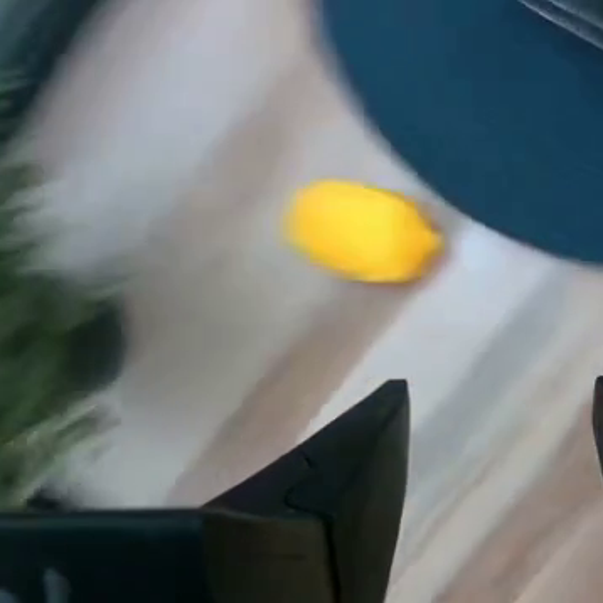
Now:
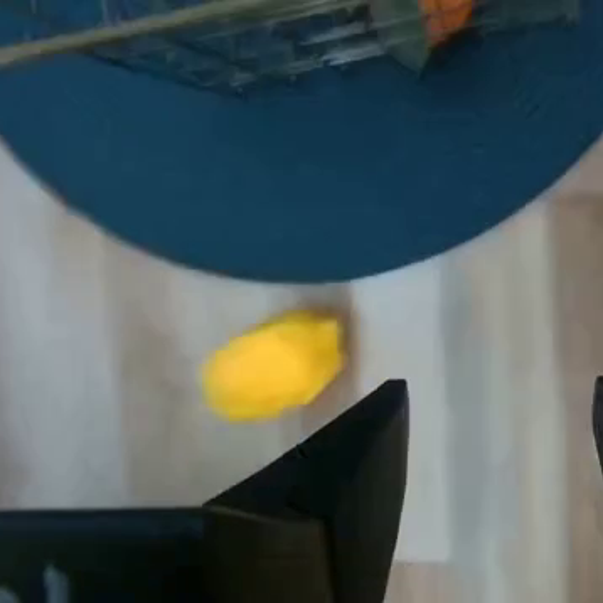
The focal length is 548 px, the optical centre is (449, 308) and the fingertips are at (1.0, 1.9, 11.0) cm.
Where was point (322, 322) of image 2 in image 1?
[427, 229]
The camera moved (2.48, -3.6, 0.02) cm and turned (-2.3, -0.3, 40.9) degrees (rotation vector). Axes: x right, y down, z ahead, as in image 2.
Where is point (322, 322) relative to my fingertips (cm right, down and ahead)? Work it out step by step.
Same point in image 1: (427, 229)
Lens distortion: small
With the camera's turn undone = (427, 229) rotated by (2.3, 0.3, -40.9) degrees = (375, 241)
Disparity in y = 241 − 322 = -81 px
Pixels from centre = 241 − 308 = -67 px
Depth = (focal length × move down − pixels from centre × move ahead) ÷ disparity = (548 × (-3.6) − (-67) × 0.02) ÷ (-81) = (-1972.8 − (-1.34)) ÷ (-81) = -1971.46 ÷ (-81) = 24.3 cm
Right of the camera = (x − centre x) × depth ÷ focal length = (322 − 449) × 24.3 ÷ 548 = -5.6 cm
Down from the camera = (y − centre y) × depth ÷ focal length = (322 − 308) × 24.3 ÷ 548 = 0.6 cm
Offset = (right, down, depth) − fingertips = (-5.6, 0.6, 24.3) − (1.0, 1.9, 11.0) = (-6.6, -1.3, 13.3) cm
Is that point where the fingertips would close? no
